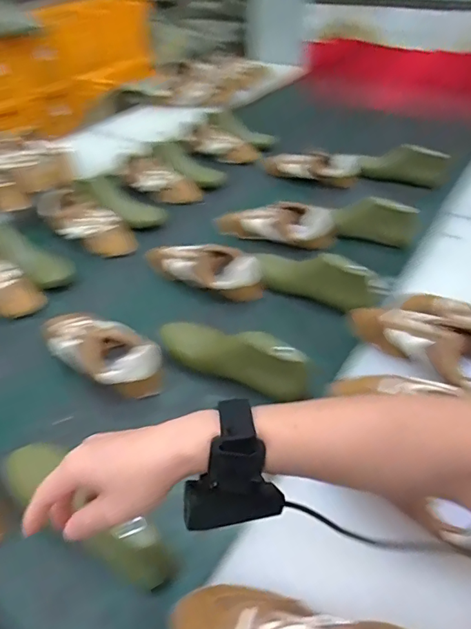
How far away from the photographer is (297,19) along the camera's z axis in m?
2.025

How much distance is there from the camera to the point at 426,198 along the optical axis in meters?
1.186

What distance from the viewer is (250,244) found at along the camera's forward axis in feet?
3.335

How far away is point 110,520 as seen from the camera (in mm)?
320

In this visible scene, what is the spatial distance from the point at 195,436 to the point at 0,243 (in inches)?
32.49

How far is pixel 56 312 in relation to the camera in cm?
87.9

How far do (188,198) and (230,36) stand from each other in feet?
4.552

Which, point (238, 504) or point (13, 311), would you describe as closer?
point (238, 504)

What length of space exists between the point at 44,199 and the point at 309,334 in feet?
2.244

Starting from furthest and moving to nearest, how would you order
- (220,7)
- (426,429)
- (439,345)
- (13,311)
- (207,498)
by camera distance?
(220,7)
(13,311)
(439,345)
(207,498)
(426,429)

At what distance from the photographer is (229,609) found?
16.66 inches

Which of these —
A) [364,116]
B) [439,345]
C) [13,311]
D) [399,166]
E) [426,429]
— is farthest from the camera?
[364,116]

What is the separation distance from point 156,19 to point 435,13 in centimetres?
128.0

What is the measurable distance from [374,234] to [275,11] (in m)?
1.512

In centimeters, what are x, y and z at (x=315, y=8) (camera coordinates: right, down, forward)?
(33.0, -125.3, 195.4)

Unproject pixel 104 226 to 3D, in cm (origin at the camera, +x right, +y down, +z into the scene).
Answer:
(-28.9, -19.4, 105.5)

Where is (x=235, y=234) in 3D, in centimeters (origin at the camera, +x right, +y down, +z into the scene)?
(0.1, -17.1, 101.3)

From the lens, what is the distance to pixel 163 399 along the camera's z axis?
0.713 metres

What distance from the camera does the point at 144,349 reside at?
686 millimetres

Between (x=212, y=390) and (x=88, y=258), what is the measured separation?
1.484 feet

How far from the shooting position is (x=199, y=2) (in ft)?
6.940

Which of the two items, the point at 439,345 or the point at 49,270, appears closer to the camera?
the point at 439,345

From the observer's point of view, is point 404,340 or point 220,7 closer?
point 404,340
